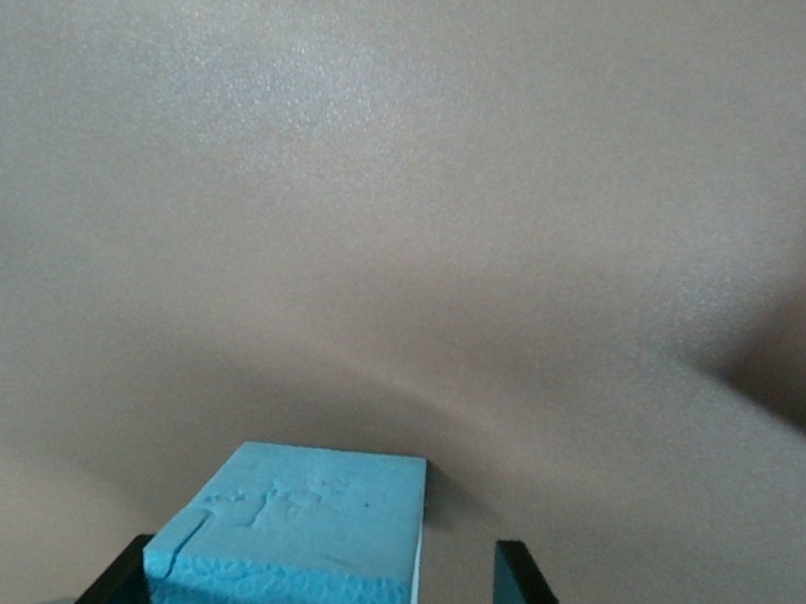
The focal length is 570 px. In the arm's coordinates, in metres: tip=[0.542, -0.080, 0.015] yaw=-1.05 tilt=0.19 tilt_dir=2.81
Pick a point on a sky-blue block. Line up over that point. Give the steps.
Sky-blue block: at (282, 575)
Going straight down, the gripper lands at: (331, 570)
Gap right in the picture ≈ -0.001 m
Gap up in the picture ≈ 0.026 m
Picture right, in the arm's axes = (cos(yaw), sin(yaw)) = (cos(-1.05), sin(-1.05)) = (0.498, -0.867)
Picture up, in the arm's axes = (-sin(yaw), cos(yaw)) = (0.867, 0.498)
Move = gap right × picture right + gap up × picture up = -0.001 × (0.498, -0.867) + 0.026 × (0.867, 0.498) = (0.022, 0.014) m
Target = tip + move = (0.542, -0.080) + (0.022, 0.014) = (0.564, -0.066) m
Distance to move = √(0.022² + 0.014²) = 0.026 m
Already lined up (within 0.02 m)? 0.026 ≥ 0.02, so no
